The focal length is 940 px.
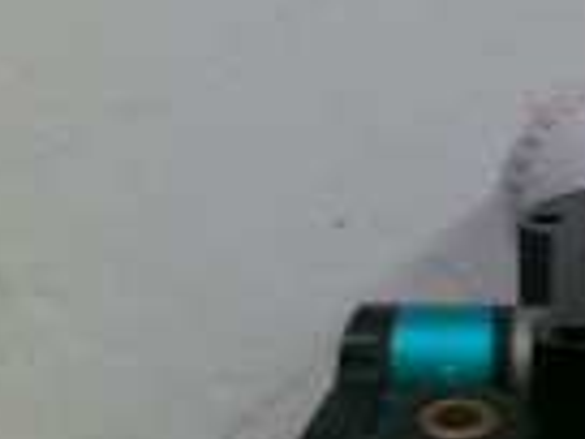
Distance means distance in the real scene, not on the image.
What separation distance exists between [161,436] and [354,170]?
4.9 centimetres

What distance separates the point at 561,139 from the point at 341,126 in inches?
1.76

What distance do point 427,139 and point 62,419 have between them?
67 millimetres

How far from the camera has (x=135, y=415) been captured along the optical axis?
0.445ft

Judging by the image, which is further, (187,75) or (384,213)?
(187,75)

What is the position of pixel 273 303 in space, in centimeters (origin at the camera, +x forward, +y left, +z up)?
(14.2, 0.2, -1.2)

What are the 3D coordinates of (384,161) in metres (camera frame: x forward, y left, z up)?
(0.152, -0.015, 0.009)

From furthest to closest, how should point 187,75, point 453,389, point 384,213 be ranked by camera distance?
point 187,75 > point 384,213 > point 453,389

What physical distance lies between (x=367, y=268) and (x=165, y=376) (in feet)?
0.105

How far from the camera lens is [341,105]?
6.27 inches

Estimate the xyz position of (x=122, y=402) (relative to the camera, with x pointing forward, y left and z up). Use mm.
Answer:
(137, 22, -25)

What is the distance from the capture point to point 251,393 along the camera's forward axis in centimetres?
13.5

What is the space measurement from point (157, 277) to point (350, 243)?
0.029m

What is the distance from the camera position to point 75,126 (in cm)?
16.5

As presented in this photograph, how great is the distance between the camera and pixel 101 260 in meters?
0.150

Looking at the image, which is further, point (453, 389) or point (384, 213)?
point (384, 213)

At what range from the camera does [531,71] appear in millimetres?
158

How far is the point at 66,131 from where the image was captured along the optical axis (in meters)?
0.165

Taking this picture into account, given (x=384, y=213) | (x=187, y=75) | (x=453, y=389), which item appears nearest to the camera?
(x=453, y=389)

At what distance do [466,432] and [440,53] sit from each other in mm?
105

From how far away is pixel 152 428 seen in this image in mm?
134

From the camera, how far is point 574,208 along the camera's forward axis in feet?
0.330
